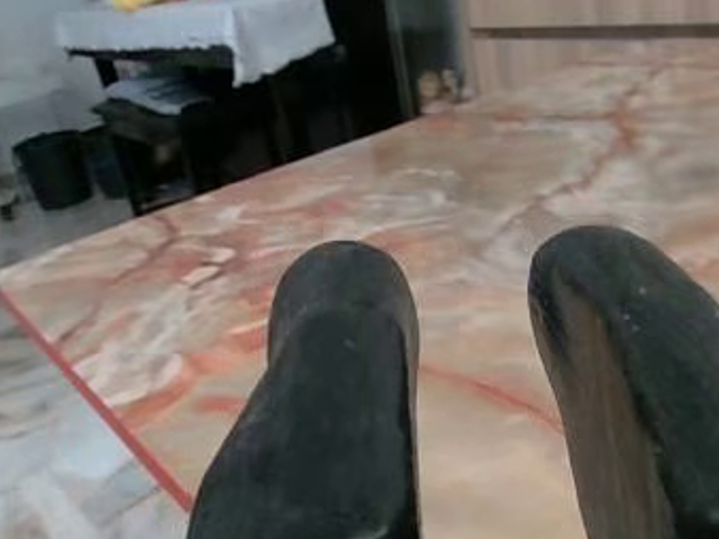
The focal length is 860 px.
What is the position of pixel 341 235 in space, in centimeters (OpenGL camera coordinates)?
(-1.3, 2.6, -65.3)

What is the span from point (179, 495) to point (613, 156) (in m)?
0.47

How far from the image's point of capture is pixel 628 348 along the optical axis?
74 mm

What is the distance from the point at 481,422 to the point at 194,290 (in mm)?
280

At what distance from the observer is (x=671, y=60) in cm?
99.0

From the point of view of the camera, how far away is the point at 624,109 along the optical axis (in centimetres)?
83.4

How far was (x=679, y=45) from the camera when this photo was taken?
105.9cm

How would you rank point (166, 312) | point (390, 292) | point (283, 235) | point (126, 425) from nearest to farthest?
point (390, 292), point (126, 425), point (166, 312), point (283, 235)

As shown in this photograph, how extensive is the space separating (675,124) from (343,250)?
2.389 ft

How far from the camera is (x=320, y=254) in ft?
0.33

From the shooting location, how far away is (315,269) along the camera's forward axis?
97 mm

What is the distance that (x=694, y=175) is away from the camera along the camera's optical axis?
0.63 m

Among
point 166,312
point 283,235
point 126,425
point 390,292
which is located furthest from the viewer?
point 283,235

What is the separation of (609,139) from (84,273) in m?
0.46

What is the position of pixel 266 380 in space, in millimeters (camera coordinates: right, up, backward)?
(-8, -10, -77)

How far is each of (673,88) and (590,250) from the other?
2.819 ft

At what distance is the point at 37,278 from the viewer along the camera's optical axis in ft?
2.27

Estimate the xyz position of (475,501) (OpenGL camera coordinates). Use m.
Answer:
(0.047, -0.093, -0.337)

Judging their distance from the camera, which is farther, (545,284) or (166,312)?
(166,312)

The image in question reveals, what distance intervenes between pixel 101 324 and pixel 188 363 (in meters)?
0.11

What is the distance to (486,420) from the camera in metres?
0.39

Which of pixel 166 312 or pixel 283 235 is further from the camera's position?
pixel 283 235
